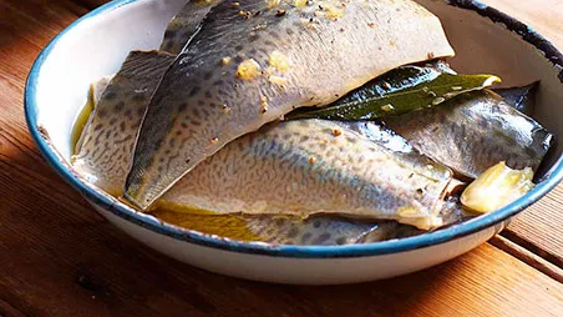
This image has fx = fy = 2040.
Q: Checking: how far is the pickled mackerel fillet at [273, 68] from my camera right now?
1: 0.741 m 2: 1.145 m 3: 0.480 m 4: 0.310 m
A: 1
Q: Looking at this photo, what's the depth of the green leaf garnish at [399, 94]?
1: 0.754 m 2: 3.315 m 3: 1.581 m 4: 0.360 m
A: 1
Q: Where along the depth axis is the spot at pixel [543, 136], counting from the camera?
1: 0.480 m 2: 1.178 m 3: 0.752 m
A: 3
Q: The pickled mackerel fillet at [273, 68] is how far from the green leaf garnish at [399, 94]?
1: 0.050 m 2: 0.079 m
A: 1
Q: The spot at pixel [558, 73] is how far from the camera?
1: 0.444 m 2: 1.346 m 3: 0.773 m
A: 3
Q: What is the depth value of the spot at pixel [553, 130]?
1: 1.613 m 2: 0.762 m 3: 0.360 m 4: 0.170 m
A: 2
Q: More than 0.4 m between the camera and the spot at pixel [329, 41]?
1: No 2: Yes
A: 2
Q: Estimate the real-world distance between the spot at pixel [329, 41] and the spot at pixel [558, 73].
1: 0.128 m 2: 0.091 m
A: 2
